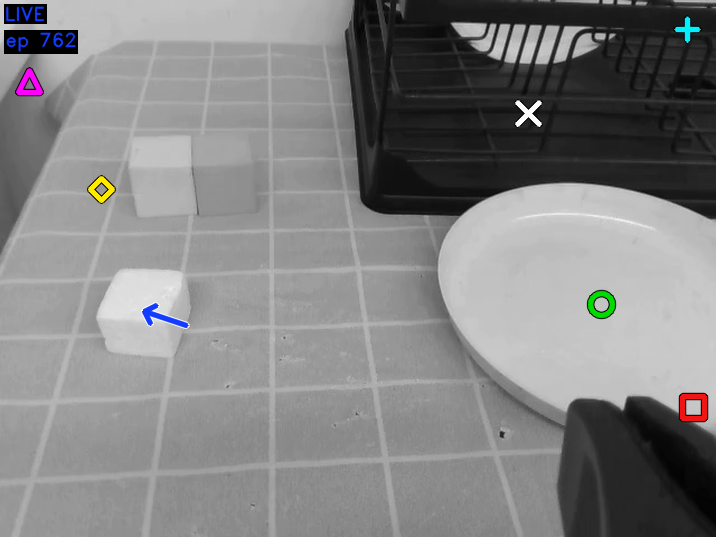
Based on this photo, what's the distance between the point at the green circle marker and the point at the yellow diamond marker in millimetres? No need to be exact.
approx. 316 mm
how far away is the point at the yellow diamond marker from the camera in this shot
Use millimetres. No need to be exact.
approx. 442 mm
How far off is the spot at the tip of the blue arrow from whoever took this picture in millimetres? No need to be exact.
approx. 322 mm
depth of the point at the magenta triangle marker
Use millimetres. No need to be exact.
approx. 647 mm
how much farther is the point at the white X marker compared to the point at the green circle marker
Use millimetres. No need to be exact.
approx. 129 mm
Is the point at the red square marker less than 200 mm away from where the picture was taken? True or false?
false
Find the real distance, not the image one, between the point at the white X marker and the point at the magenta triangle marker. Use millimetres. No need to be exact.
approx. 465 mm
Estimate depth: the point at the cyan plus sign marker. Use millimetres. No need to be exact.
approx. 359 mm
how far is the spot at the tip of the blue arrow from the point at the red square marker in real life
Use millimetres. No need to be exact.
approx. 262 mm
